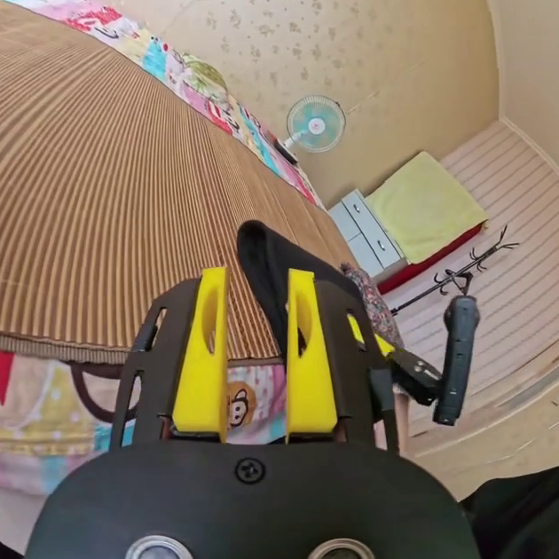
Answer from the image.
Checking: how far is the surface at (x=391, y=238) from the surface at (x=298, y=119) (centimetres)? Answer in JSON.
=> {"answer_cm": 148}
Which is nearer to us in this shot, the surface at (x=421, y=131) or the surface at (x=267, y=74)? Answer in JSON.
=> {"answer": "surface at (x=267, y=74)"}
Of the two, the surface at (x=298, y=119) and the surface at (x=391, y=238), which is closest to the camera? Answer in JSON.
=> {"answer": "surface at (x=298, y=119)"}
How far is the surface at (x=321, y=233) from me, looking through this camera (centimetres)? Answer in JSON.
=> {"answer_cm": 118}
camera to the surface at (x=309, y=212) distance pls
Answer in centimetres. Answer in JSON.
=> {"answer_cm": 124}
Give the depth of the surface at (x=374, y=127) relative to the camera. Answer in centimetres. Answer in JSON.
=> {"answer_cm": 210}
